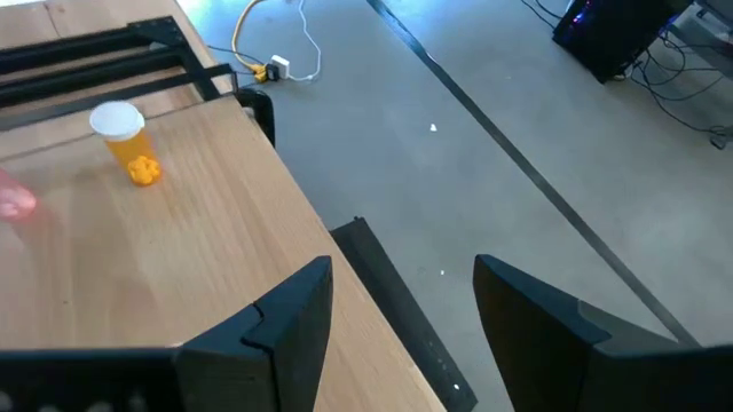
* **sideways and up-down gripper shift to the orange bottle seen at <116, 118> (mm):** left: 164 and up: 28
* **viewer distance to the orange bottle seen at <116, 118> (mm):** 218
